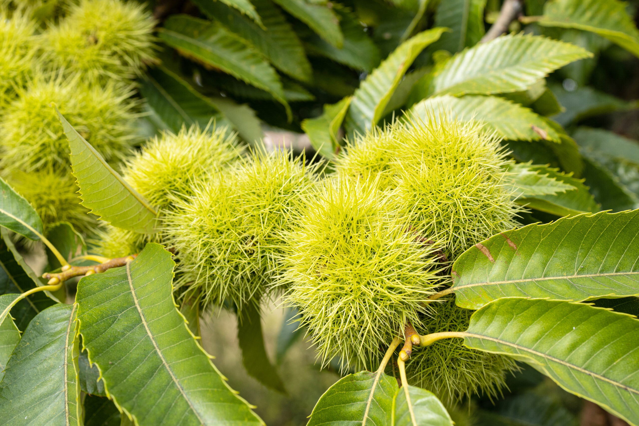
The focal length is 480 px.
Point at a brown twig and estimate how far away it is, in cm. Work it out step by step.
Position in the image: (89, 269)
Opposite edges: (43, 277), (137, 256)
Size in pixels = sqrt((137 - 43)^2 + (277 - 256)^2) = 96 px
Actual size: about 4.1 cm
Distance from the camera = focal length * actual size / size in pixels = 480 * 4.1 / 96 = 20.5 cm
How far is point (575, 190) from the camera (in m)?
0.234
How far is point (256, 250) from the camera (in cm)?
18.9
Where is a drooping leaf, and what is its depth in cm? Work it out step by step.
Position in the image: (504, 64)
Opposite edges: (434, 81), (584, 49)
Size in pixels = sqrt((584 - 434)^2 + (81 - 49)^2) = 153 px
Actual size: about 7.9 cm
Distance from the camera = focal length * actual size / size in pixels = 480 * 7.9 / 153 = 24.8 cm
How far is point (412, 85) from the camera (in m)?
0.268
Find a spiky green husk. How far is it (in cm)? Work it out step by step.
Position in the image: (356, 272)
Opposite edges: (346, 180), (369, 368)
Size in pixels = sqrt((369 - 346)^2 + (368 - 180)^2) = 189 px
Actual size: about 6.5 cm
Distance from the camera = focal length * actual size / size in pixels = 480 * 6.5 / 189 = 16.5 cm
